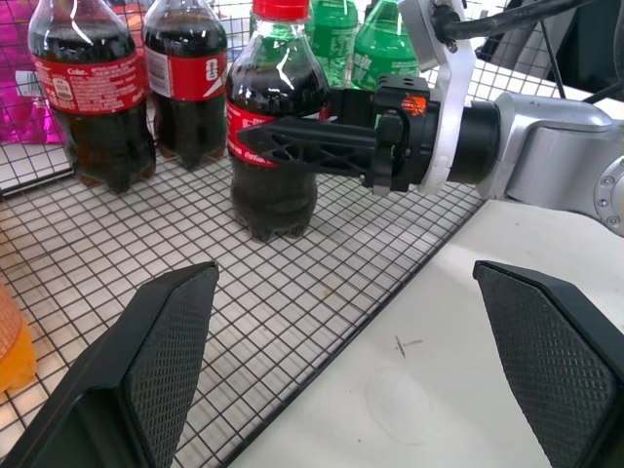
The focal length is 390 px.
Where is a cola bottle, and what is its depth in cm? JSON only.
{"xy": [92, 78], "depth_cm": 23.6}
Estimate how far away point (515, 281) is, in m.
0.086
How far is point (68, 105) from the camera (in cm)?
24.2
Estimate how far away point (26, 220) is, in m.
0.272
